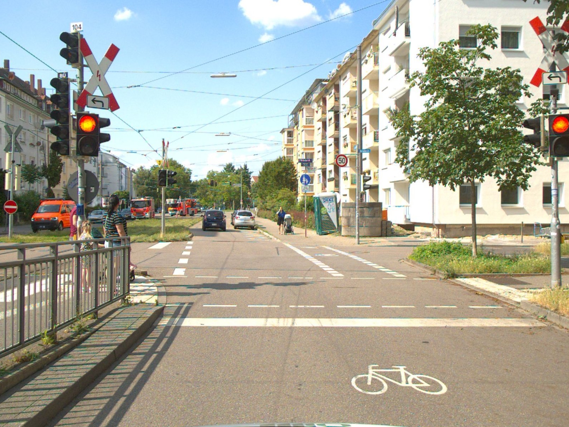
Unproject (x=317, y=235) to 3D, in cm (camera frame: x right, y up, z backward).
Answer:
(191, -120, -3318)

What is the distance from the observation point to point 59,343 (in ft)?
18.6

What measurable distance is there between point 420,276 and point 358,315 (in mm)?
5580

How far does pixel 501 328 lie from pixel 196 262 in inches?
409

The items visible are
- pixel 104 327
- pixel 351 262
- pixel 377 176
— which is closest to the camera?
pixel 104 327

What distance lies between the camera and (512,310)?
335 inches

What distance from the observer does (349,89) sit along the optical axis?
51995 millimetres

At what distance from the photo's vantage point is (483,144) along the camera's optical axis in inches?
683

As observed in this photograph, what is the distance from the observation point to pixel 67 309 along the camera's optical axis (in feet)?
19.8

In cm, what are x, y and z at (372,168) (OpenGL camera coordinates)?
(721, 352, -4741)

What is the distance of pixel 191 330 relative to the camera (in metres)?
7.18

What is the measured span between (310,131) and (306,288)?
66.0 metres

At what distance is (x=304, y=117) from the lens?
7584 cm

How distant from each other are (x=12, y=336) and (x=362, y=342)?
11.9ft

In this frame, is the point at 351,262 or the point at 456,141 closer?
the point at 456,141

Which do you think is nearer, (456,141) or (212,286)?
(212,286)

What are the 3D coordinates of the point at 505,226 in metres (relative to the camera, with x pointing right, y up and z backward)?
(12.42, -0.67, -32.55)

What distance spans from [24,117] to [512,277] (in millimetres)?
70862

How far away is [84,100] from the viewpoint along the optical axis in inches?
410

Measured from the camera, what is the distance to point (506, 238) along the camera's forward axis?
3035 centimetres

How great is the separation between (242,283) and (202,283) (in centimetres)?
80

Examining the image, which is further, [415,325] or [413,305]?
[413,305]

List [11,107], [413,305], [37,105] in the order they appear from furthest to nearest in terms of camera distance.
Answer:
[37,105] > [11,107] > [413,305]
